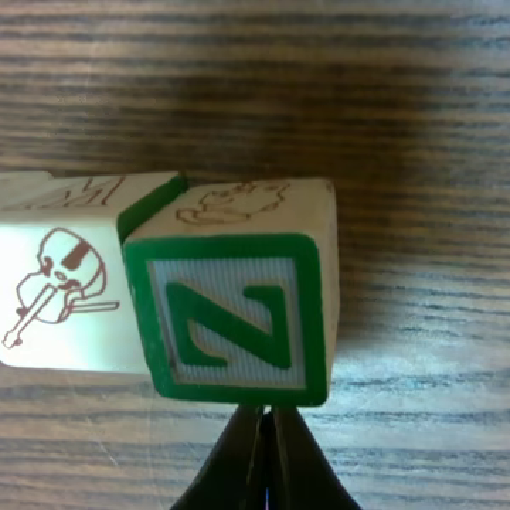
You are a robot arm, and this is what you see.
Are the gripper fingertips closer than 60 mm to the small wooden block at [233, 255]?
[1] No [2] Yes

[2] Yes

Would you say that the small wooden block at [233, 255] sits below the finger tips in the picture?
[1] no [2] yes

[1] no

